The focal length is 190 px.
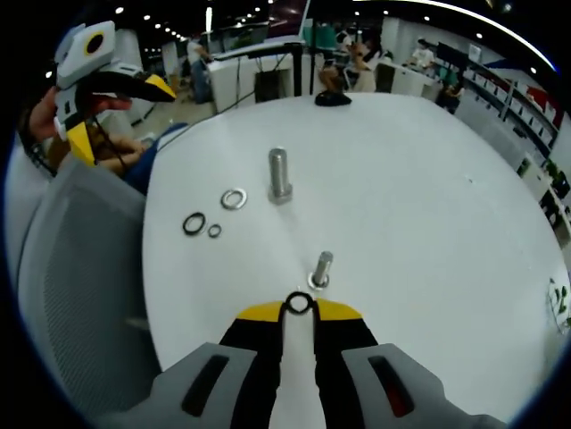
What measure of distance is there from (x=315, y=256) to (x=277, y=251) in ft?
0.13

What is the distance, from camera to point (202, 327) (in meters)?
0.15

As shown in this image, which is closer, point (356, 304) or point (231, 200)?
point (356, 304)

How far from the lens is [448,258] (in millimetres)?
177

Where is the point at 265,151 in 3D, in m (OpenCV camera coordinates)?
(-0.045, -0.113, 0.305)

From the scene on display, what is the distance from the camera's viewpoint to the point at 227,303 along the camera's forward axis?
0.532 feet

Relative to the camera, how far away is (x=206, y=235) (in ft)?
0.69

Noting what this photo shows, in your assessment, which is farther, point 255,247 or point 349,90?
point 349,90

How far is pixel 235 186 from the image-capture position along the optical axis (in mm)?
256

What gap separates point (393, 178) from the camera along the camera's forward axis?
0.26 meters

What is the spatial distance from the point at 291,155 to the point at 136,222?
29.0 cm

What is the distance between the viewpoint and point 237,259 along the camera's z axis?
19.1cm

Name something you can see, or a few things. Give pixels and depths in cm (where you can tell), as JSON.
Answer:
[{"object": "small washer", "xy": [299, 305]}, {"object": "small bolt", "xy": [320, 269], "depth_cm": 14.0}]

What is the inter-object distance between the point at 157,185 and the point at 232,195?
163 millimetres

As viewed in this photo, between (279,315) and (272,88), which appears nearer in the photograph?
(279,315)

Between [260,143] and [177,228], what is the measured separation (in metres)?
0.20

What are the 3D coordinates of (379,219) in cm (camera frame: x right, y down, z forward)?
(10.8, 0.2, 21.7)

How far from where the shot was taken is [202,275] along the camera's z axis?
179 millimetres
